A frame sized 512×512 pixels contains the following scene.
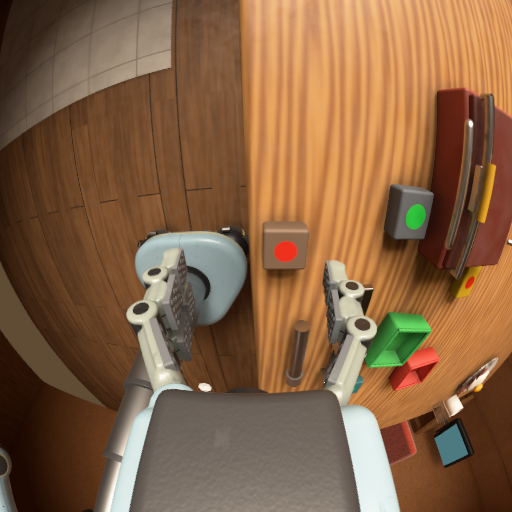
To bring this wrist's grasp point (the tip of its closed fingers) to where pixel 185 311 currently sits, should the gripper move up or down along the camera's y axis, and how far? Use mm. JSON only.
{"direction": "down", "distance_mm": 20}

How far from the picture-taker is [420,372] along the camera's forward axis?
400 mm

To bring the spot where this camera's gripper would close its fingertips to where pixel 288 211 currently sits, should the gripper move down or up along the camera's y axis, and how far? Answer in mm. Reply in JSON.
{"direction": "up", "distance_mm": 63}

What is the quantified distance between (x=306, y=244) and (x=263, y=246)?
0.044 m

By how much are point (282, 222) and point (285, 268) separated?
50 mm

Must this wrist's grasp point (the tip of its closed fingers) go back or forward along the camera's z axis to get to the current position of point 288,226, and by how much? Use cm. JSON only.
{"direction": "forward", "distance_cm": 8.3}

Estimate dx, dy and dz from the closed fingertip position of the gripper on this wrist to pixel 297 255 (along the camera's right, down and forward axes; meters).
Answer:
(0.043, -0.015, 0.089)

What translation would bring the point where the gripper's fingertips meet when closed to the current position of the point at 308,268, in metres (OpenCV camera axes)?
(0.065, 0.001, 0.129)

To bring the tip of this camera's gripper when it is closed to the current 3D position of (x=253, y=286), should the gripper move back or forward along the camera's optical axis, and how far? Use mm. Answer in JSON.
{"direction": "forward", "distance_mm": 151}

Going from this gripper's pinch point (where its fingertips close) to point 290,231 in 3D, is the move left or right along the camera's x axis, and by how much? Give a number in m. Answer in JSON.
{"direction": "right", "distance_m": 0.034}

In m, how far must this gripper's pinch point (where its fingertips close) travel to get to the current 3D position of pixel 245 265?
0.760

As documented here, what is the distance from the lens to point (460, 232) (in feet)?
0.578

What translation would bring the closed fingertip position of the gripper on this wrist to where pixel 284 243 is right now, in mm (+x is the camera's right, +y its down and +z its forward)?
(29, -27, 81)

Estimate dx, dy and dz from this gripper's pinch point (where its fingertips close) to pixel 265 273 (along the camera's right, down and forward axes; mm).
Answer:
(12, 7, 133)

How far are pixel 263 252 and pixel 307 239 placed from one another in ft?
0.155

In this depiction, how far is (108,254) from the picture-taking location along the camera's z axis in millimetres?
1158

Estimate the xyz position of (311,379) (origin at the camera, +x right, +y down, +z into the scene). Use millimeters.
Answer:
(114, 253, 405)

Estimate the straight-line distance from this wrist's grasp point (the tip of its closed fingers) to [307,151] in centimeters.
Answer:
14.5

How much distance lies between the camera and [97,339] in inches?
62.24

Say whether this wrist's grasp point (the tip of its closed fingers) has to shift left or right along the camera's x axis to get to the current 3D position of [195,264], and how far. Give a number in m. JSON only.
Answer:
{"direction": "left", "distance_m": 0.242}
